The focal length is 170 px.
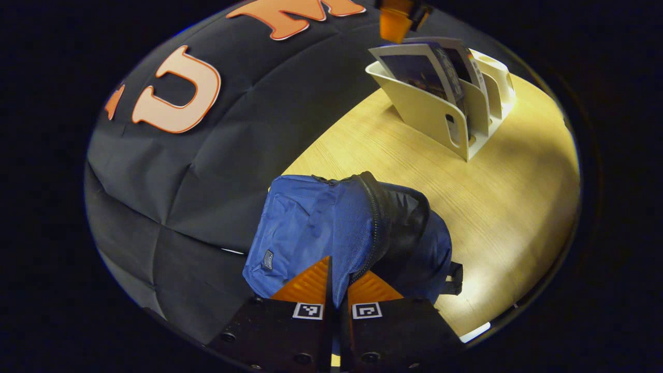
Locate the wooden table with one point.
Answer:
(507, 176)

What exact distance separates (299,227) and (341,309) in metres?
0.267

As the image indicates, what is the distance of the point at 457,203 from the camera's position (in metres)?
0.228

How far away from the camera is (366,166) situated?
1.325 feet

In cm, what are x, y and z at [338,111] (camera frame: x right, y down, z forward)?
(3.2, -32.8, 55.4)

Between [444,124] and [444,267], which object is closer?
[444,267]

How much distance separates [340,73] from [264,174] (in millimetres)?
523

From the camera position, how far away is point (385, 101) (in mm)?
470

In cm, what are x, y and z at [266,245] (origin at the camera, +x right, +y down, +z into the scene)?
(-14.5, 14.8, 34.0)

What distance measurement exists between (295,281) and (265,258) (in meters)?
0.279

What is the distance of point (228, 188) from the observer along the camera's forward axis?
57.5cm

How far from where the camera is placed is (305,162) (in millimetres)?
595

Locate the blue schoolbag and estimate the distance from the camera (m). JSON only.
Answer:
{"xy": [316, 228], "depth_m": 0.309}

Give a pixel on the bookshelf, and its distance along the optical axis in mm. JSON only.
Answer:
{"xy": [430, 111], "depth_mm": 229}

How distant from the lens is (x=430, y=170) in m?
0.290

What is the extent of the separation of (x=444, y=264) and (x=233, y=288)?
27.61 inches

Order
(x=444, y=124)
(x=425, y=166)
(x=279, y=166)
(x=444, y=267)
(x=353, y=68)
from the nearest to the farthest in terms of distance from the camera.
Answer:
(x=444, y=267)
(x=444, y=124)
(x=425, y=166)
(x=353, y=68)
(x=279, y=166)

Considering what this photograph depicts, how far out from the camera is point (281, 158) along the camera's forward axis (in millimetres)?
614

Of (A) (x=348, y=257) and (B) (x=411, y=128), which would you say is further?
(B) (x=411, y=128)

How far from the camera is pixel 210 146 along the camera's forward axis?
0.435m
